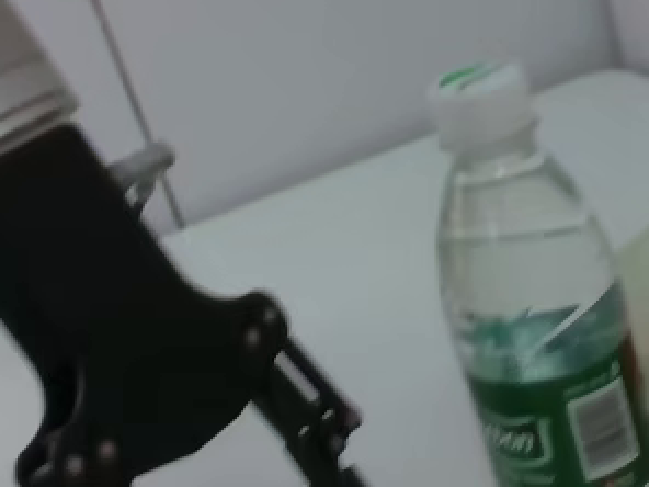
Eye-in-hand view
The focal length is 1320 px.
[request] What distance separates the point at column 220, row 29 from the camera?
[reply] 0.880 m.
[request] If I'm looking through this camera, how far away is the point at column 292, row 279?
[reply] 0.763 m.
[request] From this vantage point, how far off is the point at column 415, row 189?
[reply] 0.840 m.
[request] I'm trying to figure out if the point at column 154, row 297 or the point at column 268, row 191 is closer to the camera. Which?
[reply] The point at column 154, row 297.
[request] Depth reading at the point at column 246, row 474?
[reply] 0.585 m.
[request] What's the depth to the point at column 286, row 288?
[reply] 0.756 m.
